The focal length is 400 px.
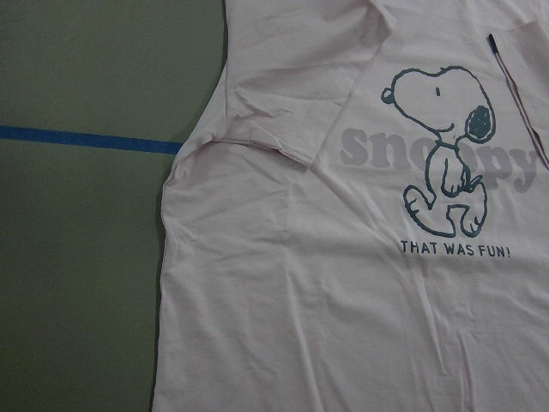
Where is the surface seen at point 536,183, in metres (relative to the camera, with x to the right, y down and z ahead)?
(0.256, -0.025, 0.388)

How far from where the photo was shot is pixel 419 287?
34.3cm

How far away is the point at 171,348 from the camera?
0.961ft

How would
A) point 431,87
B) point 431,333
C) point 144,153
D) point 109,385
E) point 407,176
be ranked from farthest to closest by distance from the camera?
1. point 431,87
2. point 407,176
3. point 431,333
4. point 144,153
5. point 109,385

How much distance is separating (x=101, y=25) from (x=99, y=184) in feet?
0.439

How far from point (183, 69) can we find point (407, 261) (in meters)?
0.252

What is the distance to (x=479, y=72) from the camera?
1.314 ft

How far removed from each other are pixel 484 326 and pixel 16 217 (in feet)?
1.272

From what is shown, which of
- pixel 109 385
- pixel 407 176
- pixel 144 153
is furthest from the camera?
pixel 407 176

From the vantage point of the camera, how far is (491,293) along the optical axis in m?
0.357

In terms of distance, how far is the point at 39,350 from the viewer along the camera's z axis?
0.901ft

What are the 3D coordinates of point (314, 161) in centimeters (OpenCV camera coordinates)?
(3.4, -4.0, 34.1)

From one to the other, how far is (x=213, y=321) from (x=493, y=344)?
0.246m

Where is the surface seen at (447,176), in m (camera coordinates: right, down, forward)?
(0.159, -0.030, 0.368)

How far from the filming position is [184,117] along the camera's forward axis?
0.327 metres

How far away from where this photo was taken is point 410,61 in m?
0.384

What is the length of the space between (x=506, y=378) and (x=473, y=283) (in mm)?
86

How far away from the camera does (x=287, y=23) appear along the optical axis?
36.3 cm

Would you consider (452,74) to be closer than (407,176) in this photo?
No

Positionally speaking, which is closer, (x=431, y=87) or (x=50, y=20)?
(x=50, y=20)

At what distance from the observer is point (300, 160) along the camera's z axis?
0.338m

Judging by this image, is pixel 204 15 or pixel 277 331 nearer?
pixel 277 331

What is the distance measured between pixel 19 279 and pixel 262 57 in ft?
0.849
